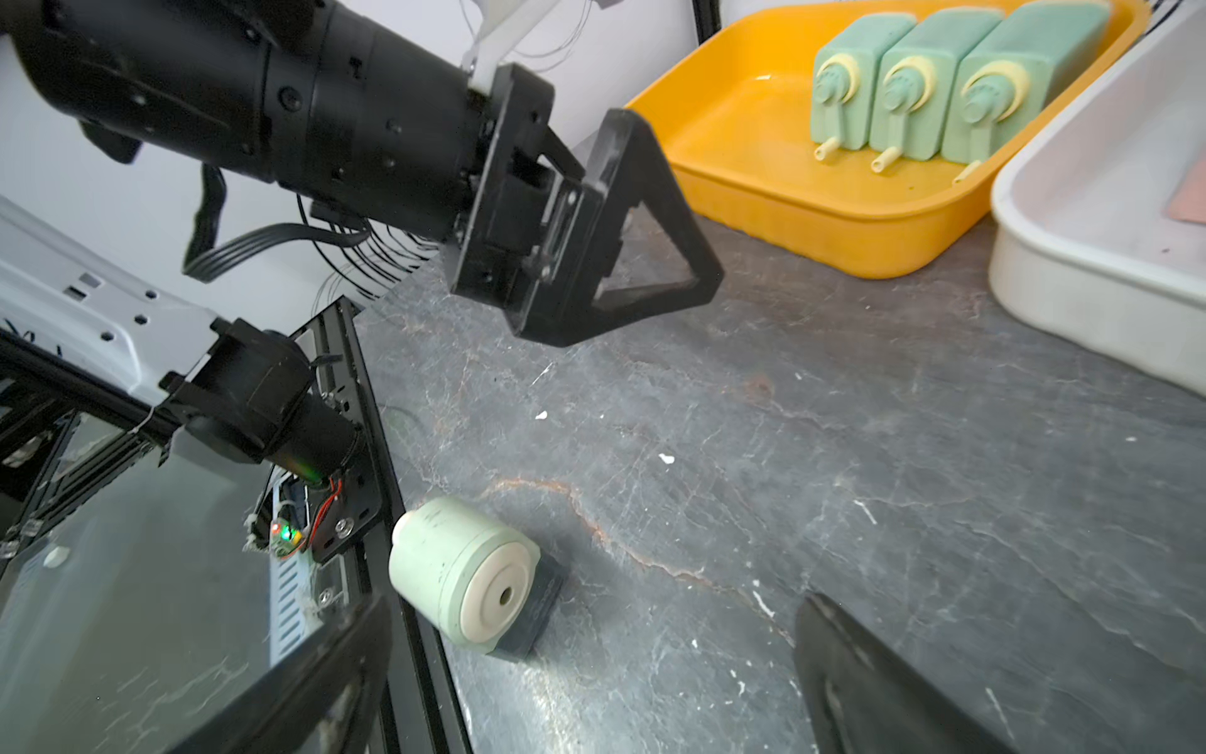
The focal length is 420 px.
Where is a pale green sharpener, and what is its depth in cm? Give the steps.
Location: (843, 71)
Edges: (814, 66), (873, 91)
Size in pixels = √((873 - 814)² + (91 - 66)²) = 64 px
True size ≈ 5.2 cm
Depth = focal length · true size / size in pixels = 420 · 5.2 / 64 = 34.1 cm
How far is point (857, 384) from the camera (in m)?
0.272
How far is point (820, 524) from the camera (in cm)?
23.5
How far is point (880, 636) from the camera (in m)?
0.200
